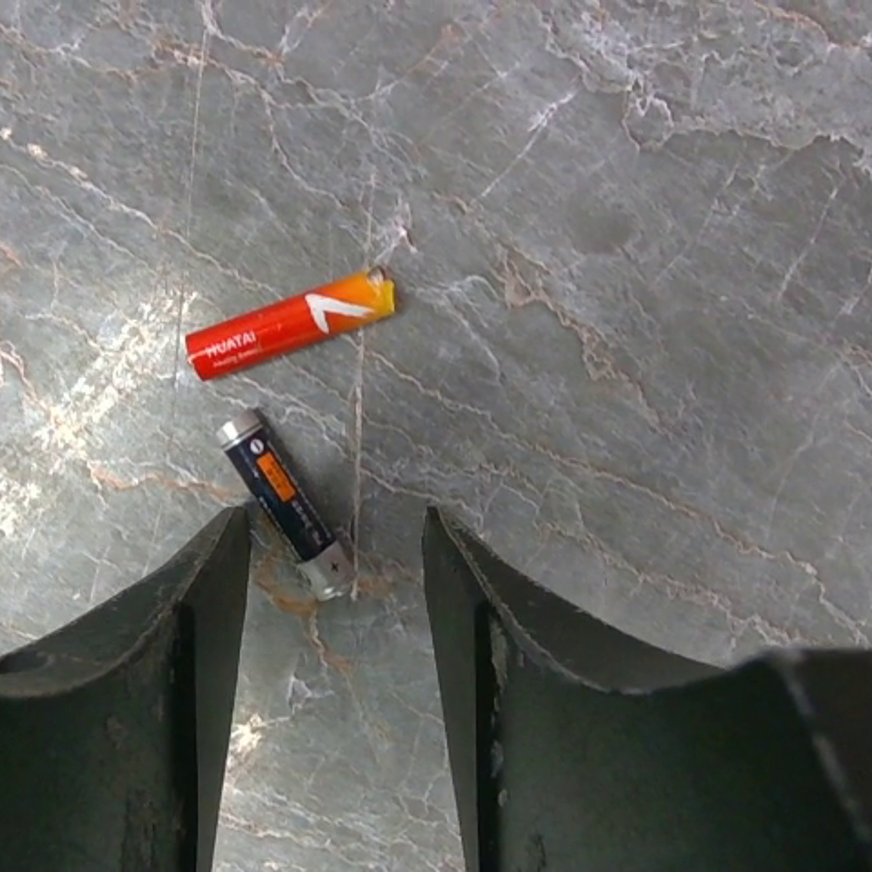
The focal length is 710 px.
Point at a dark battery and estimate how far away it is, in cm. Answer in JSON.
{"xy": [247, 440], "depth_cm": 14.4}
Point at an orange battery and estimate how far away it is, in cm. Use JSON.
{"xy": [329, 309], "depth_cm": 14.1}
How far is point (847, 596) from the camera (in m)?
0.158
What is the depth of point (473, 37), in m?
0.146
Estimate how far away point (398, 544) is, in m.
0.156
